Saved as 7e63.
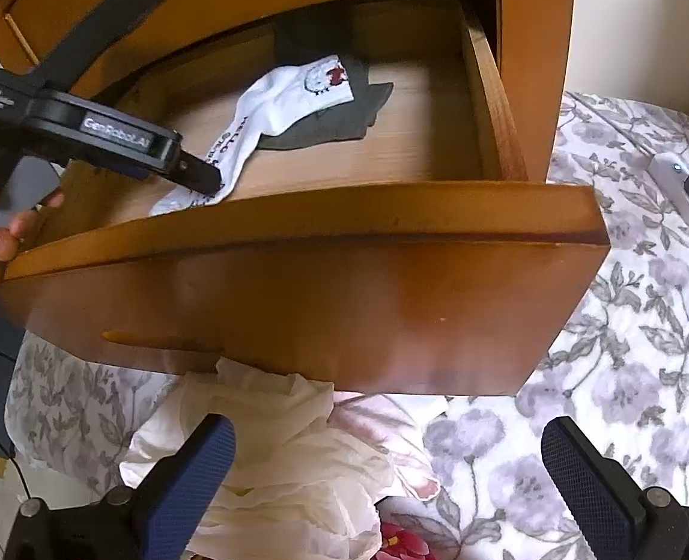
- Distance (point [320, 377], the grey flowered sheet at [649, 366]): 32 centimetres.
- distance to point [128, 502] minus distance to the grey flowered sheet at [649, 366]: -20 centimetres.
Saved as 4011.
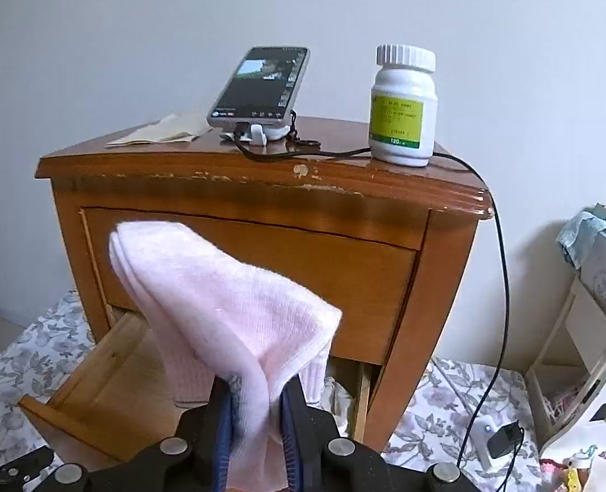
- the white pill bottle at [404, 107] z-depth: 25 centimetres.
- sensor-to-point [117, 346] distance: 42 centimetres.
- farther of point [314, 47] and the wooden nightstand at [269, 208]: Point [314, 47].
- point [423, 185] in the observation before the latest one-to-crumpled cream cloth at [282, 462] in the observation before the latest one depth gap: 8 centimetres.
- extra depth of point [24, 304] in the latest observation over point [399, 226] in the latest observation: 84 centimetres.
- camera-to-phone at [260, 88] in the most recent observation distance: 32 centimetres.
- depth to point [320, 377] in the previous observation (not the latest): 19 centimetres.
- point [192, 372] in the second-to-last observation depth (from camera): 21 centimetres.
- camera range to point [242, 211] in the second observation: 32 centimetres.
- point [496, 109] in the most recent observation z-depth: 55 centimetres.
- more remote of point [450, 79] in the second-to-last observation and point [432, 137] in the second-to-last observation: Point [450, 79] in the second-to-last observation.
